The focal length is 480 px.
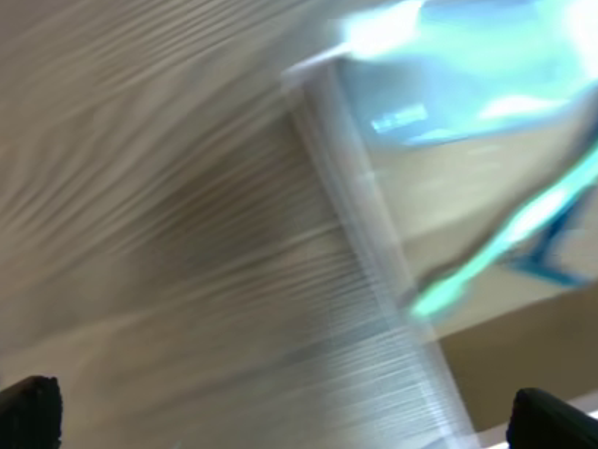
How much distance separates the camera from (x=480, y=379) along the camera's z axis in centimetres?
25.6

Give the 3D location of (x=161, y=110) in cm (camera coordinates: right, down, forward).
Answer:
(-8.2, -6.8, 28.3)

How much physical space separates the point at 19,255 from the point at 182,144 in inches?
5.30

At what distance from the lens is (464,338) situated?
300 mm

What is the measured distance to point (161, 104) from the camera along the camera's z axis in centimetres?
28.2

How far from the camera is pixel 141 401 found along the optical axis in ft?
1.075

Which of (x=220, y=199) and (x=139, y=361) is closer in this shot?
(x=220, y=199)

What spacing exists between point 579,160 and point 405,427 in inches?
8.02

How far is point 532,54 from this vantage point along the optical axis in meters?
0.243

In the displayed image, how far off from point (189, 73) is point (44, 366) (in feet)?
0.739

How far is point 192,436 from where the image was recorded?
333mm

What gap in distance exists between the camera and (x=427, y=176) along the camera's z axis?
11.21 inches

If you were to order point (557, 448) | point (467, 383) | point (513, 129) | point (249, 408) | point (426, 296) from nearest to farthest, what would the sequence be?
1. point (557, 448)
2. point (467, 383)
3. point (513, 129)
4. point (426, 296)
5. point (249, 408)

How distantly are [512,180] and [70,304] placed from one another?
0.292 meters

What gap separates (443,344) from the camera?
30.7 centimetres

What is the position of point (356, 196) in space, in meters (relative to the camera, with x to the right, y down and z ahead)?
(0.034, -0.017, 0.291)

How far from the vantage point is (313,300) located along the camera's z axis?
0.307 metres

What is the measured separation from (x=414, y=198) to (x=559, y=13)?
0.116 m

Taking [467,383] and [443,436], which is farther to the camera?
[443,436]

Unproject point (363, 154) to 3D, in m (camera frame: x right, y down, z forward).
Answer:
(0.038, -0.041, 0.283)

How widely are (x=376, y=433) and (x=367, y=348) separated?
0.215 ft

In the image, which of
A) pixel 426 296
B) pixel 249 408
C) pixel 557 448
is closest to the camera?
pixel 557 448

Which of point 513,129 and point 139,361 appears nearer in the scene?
point 513,129
